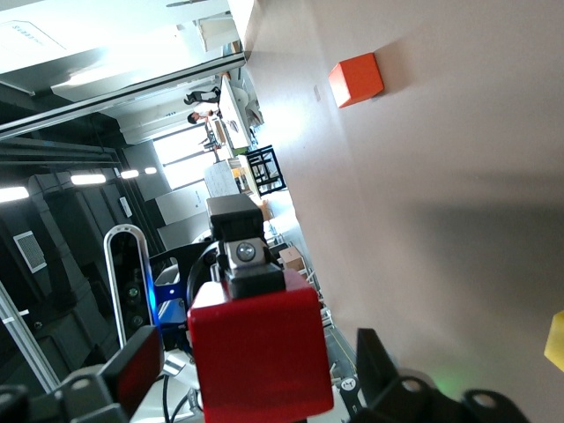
Looking through the camera, the block located at (260, 361) is about 5.9 in away.
From the lens, the spot at (426, 270) is about 19.4 in away.
Measured from the camera, the spot at (22, 331) is 50.1 in away.
